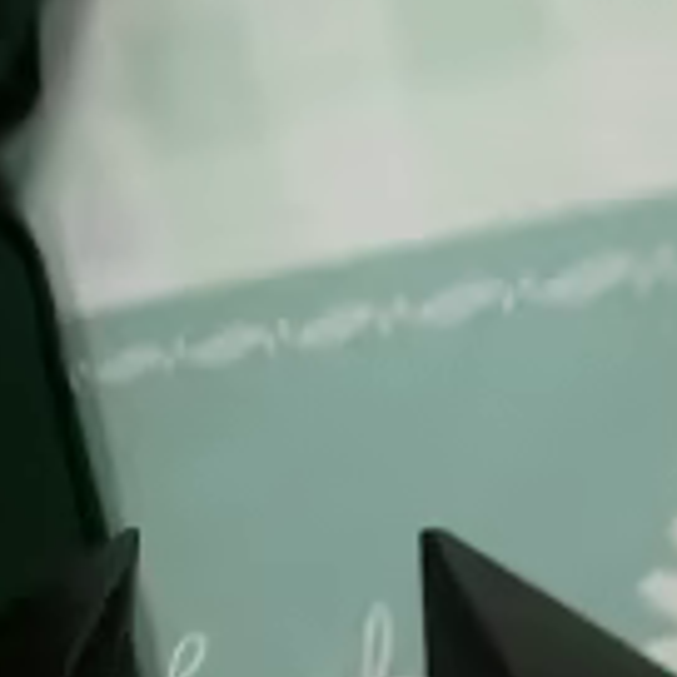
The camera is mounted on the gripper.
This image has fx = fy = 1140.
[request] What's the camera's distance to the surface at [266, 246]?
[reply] about 33.6 centimetres
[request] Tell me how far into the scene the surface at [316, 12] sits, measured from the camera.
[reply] about 31.7 centimetres
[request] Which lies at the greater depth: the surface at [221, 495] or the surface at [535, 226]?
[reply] the surface at [221, 495]
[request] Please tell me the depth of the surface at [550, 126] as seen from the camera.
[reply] about 30.3 centimetres
